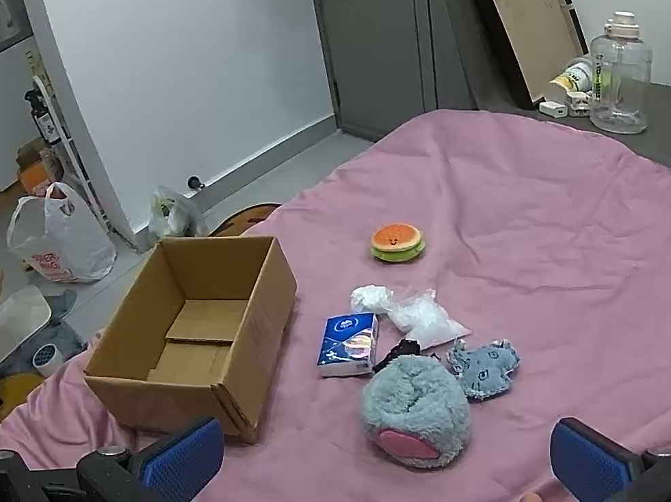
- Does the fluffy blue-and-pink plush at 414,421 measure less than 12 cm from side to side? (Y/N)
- Y
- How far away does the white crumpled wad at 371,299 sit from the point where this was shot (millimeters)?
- 524 mm
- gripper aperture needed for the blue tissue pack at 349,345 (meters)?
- 0.054 m
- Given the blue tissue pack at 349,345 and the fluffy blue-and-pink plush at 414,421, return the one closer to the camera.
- the fluffy blue-and-pink plush
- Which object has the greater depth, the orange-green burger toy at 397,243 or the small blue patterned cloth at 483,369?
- the orange-green burger toy
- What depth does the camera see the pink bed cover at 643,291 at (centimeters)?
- 50.1 cm
